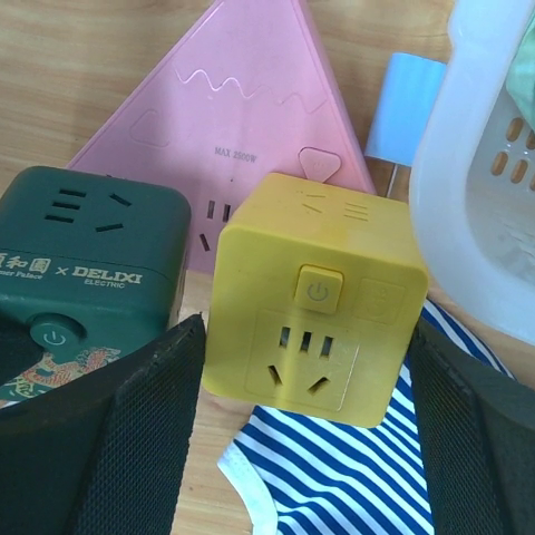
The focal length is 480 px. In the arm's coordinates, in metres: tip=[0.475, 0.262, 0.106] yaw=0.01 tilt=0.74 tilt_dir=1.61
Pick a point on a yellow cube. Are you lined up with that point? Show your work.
Yellow cube: pixel (321, 275)
Where the gripper would land if lowered straight down: (306, 327)
Error right in the image ~ 0.005 m
Error up in the image ~ 0.020 m
Image right, in the arm's axes = (cos(yaw), sin(yaw)) = (cos(0.01), sin(0.01)) = (1.000, 0.010)
Image up, in the arm's axes = (-sin(yaw), cos(yaw)) = (-0.010, 1.000)
Move = error right * image right + error up * image up = 0.005 * (1.000, 0.010) + 0.020 * (-0.010, 1.000) = (0.005, 0.020) m
Goal = tip + move = (0.475, 0.262) + (0.005, 0.020) = (0.480, 0.282) m
Length of the move = sqrt(0.005**2 + 0.020**2) = 0.021 m
Lined up (within 0.02 m)? 0.021 >= 0.02, so no
